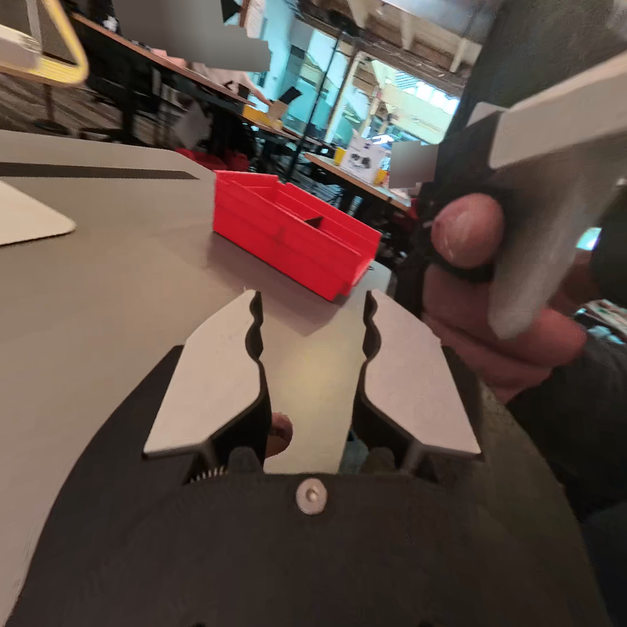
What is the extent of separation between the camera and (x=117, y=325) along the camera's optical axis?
0.848 ft

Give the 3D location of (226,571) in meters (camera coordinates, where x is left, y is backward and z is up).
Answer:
(0.013, -0.041, -0.040)

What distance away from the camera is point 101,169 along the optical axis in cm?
50.8

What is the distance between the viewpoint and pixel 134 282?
1.026 feet

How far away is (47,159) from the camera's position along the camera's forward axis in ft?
1.493

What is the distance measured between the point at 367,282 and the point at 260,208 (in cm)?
29.6

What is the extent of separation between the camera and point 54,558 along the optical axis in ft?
0.148

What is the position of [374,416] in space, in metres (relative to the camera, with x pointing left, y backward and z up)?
(-0.016, -0.068, -0.027)

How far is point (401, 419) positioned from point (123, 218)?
1.630 ft

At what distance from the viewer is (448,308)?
117mm

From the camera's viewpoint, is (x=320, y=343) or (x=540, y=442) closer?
(x=540, y=442)

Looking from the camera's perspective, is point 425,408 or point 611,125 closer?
point 611,125

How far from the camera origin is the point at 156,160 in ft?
2.209

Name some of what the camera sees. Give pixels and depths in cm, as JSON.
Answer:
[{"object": "red bin", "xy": [288, 234], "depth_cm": 42.8}, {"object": "gray table", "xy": [102, 305], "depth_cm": 27.0}]

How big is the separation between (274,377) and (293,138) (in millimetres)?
4288

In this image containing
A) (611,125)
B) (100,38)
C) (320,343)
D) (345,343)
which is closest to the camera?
(611,125)

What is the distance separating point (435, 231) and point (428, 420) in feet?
0.212

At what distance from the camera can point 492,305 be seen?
82 mm
